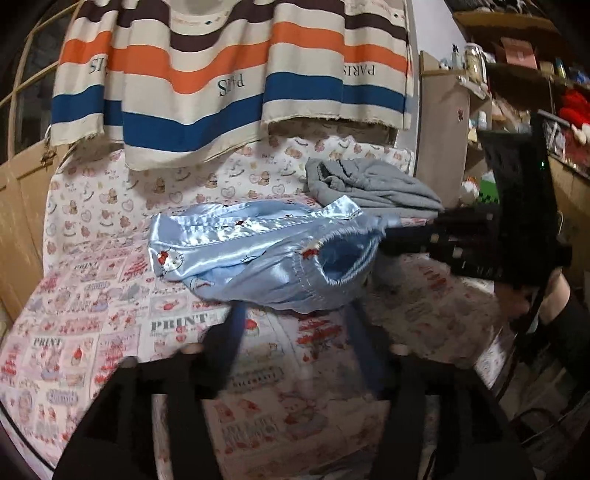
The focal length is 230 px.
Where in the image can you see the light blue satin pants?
(266, 251)

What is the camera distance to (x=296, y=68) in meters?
0.390

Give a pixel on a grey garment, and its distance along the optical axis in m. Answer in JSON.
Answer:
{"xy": [369, 184], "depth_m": 0.443}

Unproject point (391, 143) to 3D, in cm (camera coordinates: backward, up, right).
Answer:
(-67.1, 35.3, 33.4)

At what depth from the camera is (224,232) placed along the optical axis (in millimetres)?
260

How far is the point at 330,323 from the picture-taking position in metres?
0.189

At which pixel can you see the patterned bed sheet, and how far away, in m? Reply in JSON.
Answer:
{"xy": [111, 332], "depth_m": 0.149}

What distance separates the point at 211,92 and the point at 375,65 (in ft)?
1.506

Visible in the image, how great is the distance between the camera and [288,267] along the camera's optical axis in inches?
6.12

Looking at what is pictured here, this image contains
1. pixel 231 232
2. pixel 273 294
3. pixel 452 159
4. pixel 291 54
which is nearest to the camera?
pixel 273 294

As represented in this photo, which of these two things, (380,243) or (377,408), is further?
(380,243)

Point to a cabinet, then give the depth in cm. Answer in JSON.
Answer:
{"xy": [443, 129], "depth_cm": 57.5}

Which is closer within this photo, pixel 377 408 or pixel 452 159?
pixel 377 408

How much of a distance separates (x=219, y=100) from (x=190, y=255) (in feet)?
1.056

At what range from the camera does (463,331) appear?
0.171 meters

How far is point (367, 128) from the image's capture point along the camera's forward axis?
71.5cm

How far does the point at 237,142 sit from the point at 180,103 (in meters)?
0.163

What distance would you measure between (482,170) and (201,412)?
1.039 m

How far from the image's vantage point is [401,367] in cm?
6.6

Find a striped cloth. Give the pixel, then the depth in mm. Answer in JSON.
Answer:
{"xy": [229, 81], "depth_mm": 354}

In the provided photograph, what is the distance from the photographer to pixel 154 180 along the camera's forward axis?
437 millimetres

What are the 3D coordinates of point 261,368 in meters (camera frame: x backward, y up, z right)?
(-0.146, -0.089, -0.024)
